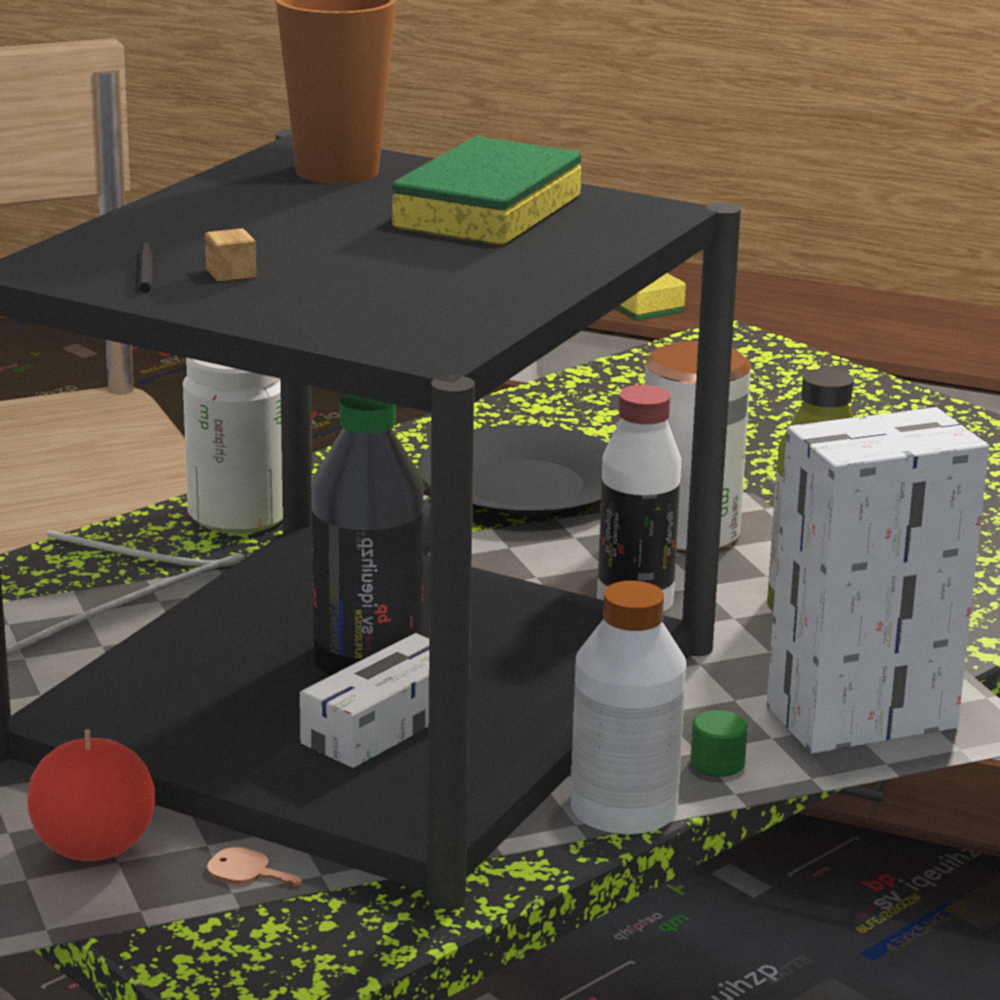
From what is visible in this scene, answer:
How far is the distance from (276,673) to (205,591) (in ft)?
0.37

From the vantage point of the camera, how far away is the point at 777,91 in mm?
3560

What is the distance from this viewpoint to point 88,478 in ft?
8.13

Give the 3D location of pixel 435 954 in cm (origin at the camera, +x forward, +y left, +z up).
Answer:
(114.2, 3.0, -21.3)

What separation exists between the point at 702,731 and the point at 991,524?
0.39 meters

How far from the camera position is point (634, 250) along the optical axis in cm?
124.6

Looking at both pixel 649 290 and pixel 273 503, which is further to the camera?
pixel 649 290

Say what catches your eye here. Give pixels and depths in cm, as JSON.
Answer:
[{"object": "block", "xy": [230, 255], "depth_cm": 118.5}]

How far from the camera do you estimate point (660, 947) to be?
2543 millimetres

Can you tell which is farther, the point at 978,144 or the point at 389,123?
the point at 389,123

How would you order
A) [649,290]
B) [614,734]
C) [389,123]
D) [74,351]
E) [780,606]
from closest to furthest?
[614,734] < [780,606] < [649,290] < [389,123] < [74,351]

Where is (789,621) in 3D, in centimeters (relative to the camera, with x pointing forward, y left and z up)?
(132.1, -15.7, -6.6)

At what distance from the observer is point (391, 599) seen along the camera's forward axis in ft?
4.36

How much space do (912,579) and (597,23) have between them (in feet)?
8.04

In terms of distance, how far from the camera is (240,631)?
4.590 feet

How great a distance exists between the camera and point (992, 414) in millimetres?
1771

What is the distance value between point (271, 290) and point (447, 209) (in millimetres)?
121

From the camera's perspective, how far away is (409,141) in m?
3.81
